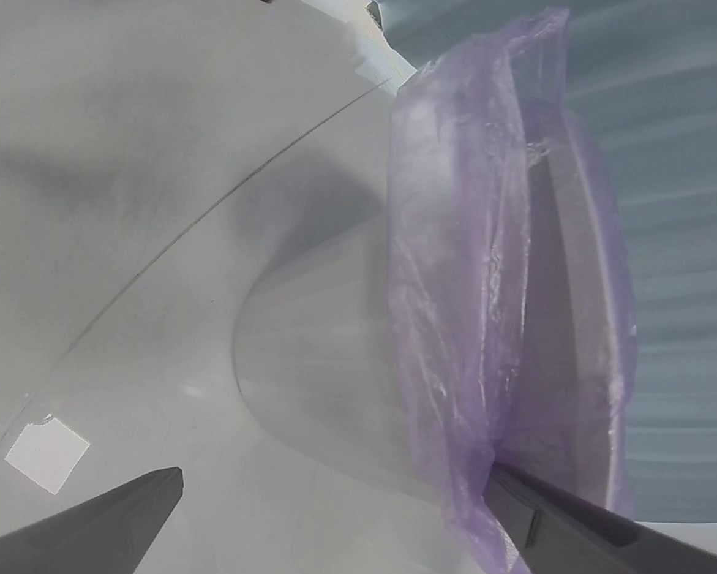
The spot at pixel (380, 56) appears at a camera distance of 516 millimetres.
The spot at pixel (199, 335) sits 226 millimetres from the camera.
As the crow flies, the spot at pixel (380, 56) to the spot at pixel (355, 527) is 726 millimetres.
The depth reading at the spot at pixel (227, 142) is 273 millimetres.
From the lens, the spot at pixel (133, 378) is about 184 millimetres away.
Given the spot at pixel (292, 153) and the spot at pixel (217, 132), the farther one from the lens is the spot at pixel (292, 153).
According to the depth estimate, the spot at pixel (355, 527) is 299 millimetres from the camera.
